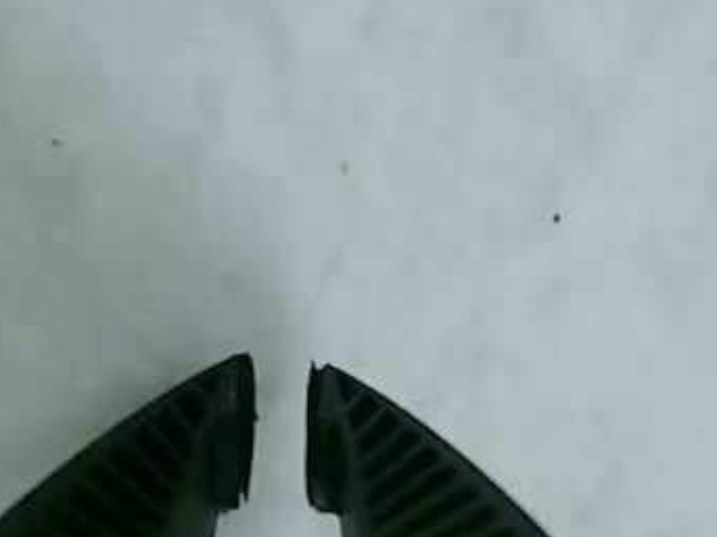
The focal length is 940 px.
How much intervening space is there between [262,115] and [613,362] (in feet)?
0.223

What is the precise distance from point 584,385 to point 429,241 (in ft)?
0.115

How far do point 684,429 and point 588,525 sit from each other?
0.88 inches

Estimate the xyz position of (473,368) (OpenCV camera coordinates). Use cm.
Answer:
(1.8, 1.6, 14.8)

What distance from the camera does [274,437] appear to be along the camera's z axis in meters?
0.142

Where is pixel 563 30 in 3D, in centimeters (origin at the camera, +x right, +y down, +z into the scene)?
(3.1, -3.6, 14.3)

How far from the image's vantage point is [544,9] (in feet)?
0.468

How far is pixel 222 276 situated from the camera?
5.42 inches

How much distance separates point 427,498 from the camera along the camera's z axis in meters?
0.101

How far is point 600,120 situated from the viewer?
146 mm

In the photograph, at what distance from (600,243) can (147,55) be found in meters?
0.074

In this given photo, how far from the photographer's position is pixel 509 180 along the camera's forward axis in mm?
145

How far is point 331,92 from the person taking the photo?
0.451 ft

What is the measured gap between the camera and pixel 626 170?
5.83 inches

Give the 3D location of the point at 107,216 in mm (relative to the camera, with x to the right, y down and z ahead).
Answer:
(-36, -7, 133)

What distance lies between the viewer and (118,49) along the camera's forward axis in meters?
0.130

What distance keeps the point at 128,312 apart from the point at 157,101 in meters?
0.030

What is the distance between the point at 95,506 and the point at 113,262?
0.045m
